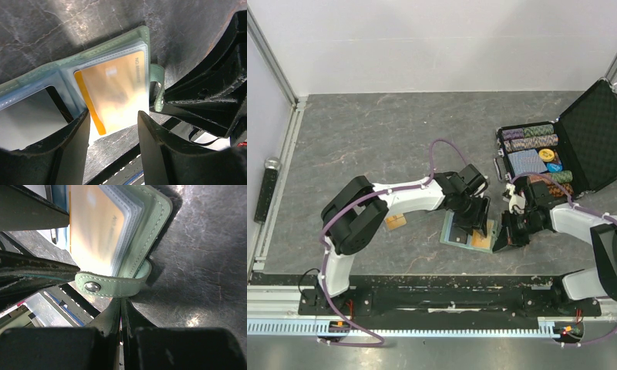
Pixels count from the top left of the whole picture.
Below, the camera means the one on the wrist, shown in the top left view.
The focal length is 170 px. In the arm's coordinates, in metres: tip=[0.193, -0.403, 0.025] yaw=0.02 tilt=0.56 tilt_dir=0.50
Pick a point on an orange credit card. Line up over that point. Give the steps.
Orange credit card: pixel (115, 91)
Spot straight below the gripper: (111, 110)
Offset right in the picture ≈ 0.004 m
Offset up in the picture ≈ 0.021 m
Picture right, in the arm's axes = (cos(yaw), sin(yaw)) = (cos(0.02), sin(0.02)) = (1.000, 0.020)
Picture up, in the arm's axes = (-sin(yaw), cos(yaw)) = (-0.020, 1.000)
Move = offset right * picture right + offset up * picture up = 0.004 * (1.000, 0.020) + 0.021 * (-0.020, 1.000) = (0.004, 0.021) m
New position = tip + move = (0.193, -0.403) + (0.004, 0.021) = (0.197, -0.382) m
Distance to move = sqrt(0.004^2 + 0.021^2) = 0.021 m
Lined up to begin with (within 0.02 m)? 0.021 >= 0.02, so no
